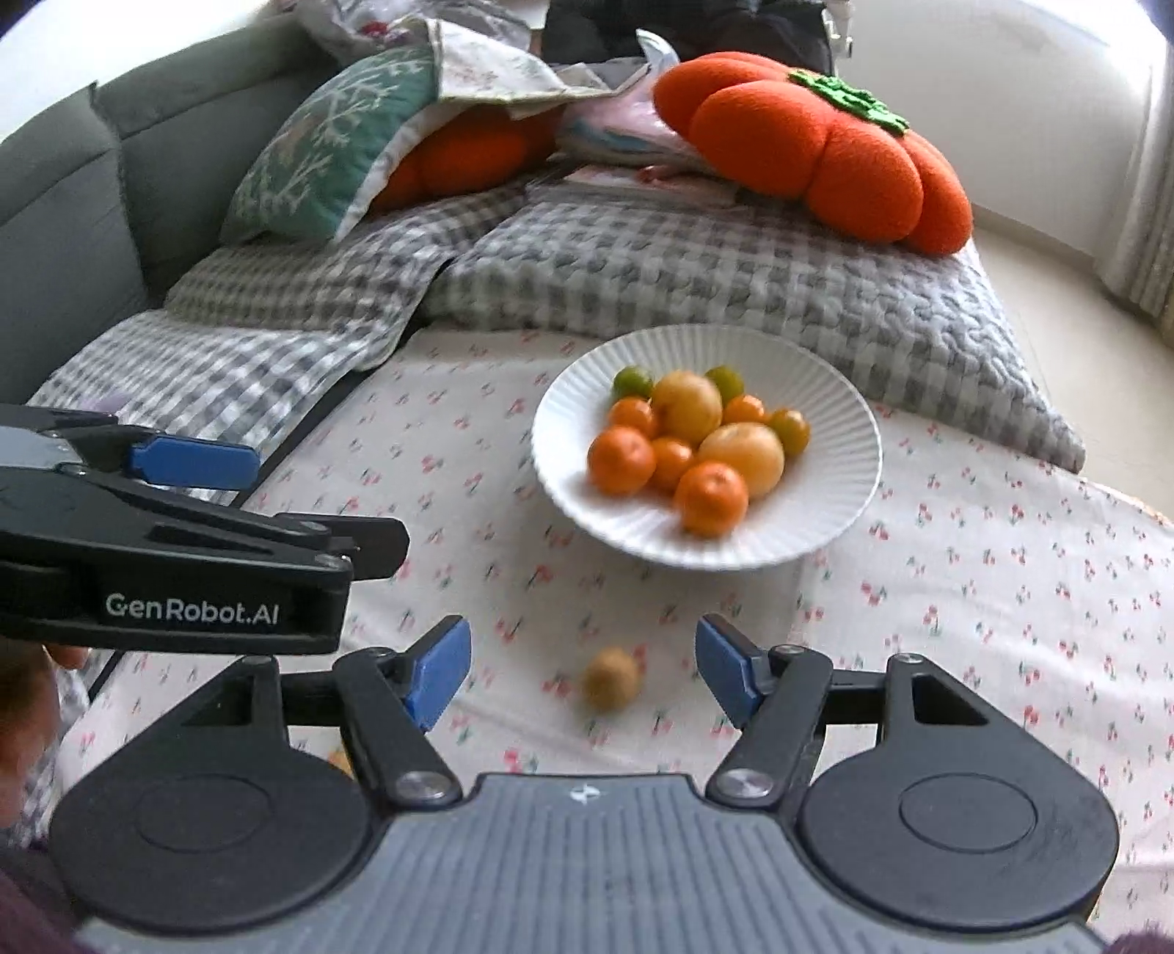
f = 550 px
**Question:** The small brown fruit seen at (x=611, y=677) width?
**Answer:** 0.028 meters.

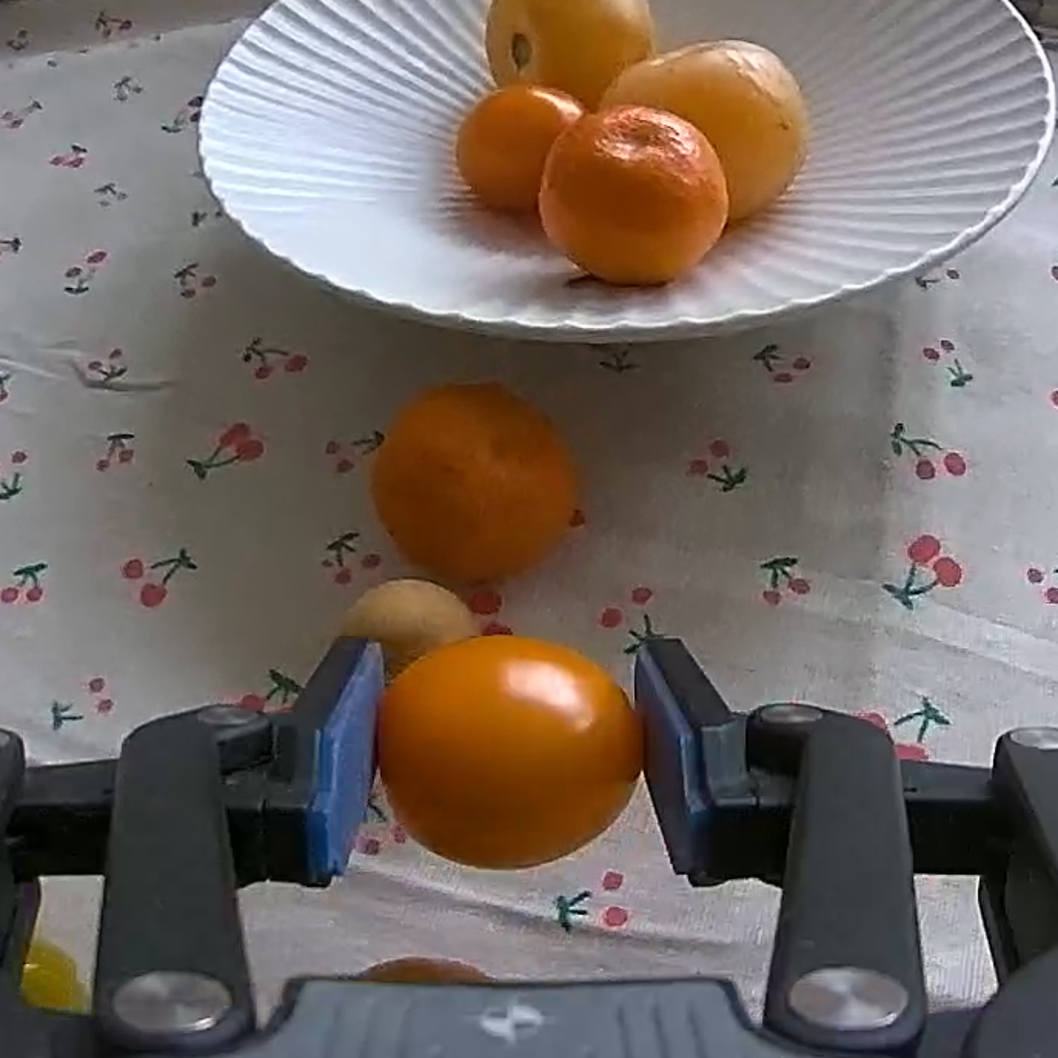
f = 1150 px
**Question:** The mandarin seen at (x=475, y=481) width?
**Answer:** 0.037 meters.

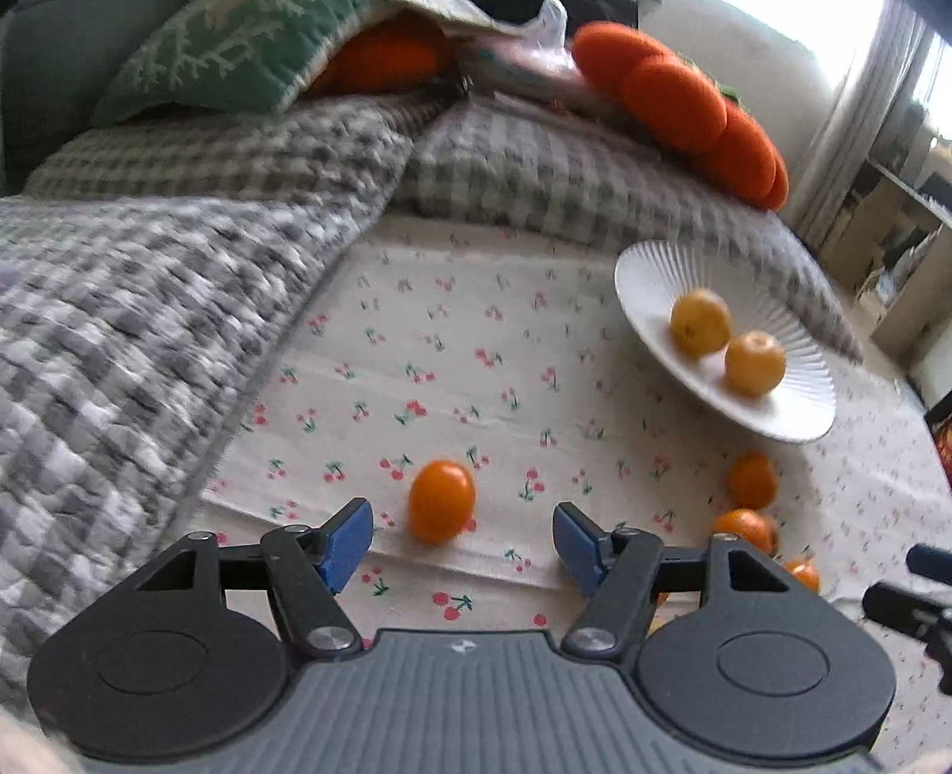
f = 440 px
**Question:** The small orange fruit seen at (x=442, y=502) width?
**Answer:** 0.029 meters.

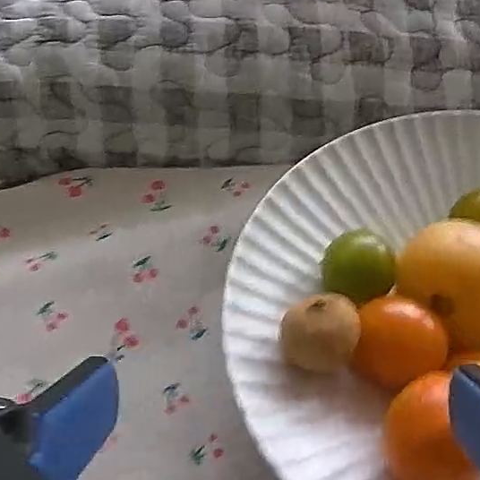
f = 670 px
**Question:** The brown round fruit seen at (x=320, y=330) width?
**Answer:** 0.026 meters.

